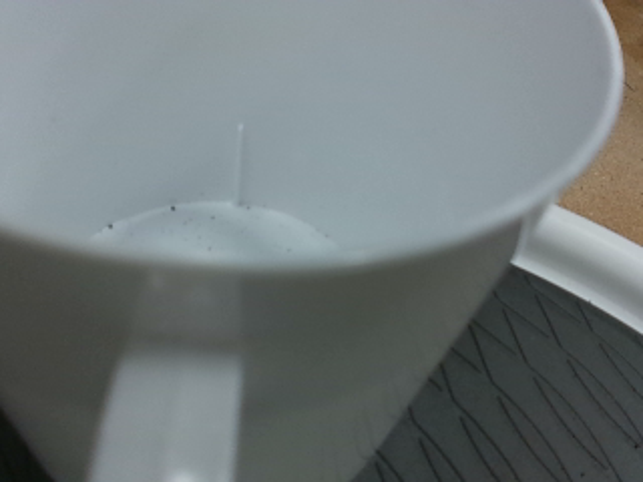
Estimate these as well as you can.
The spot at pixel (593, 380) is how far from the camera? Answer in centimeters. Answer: 13.2 cm, roughly.
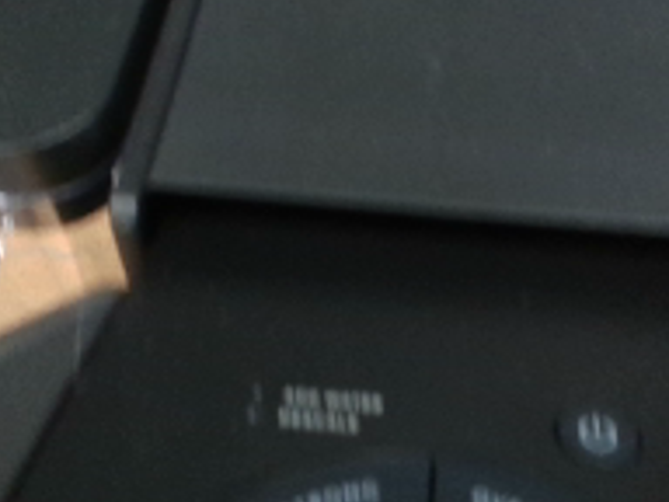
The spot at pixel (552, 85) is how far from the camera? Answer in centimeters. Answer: 20.5 cm, roughly.
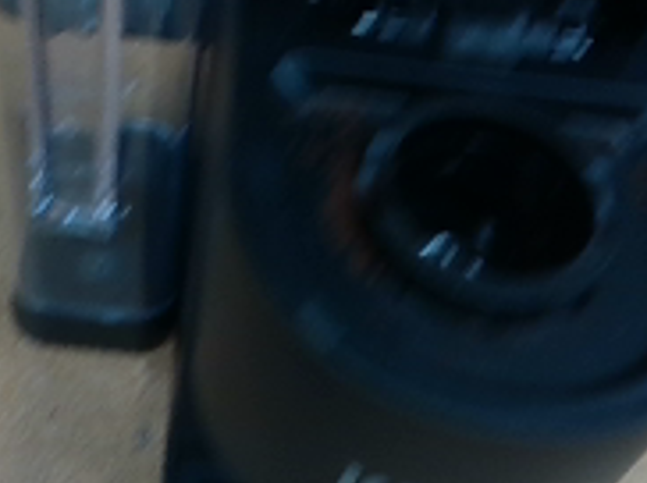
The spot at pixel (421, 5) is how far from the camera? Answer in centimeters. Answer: 26.3 cm, roughly.
